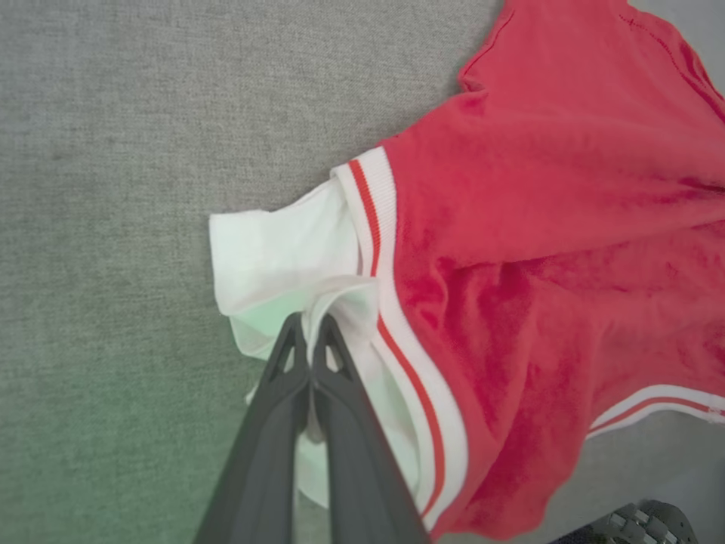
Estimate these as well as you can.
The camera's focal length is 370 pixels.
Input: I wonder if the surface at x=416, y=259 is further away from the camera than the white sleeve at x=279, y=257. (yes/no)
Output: Yes
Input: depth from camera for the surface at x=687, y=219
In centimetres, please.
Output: 22.3 cm
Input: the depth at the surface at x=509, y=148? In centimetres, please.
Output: 18.1 cm
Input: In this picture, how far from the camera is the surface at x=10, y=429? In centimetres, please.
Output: 9.5 cm
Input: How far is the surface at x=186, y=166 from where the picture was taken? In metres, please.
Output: 0.130 m
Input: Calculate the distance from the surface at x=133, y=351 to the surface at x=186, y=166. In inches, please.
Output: 2.7 in
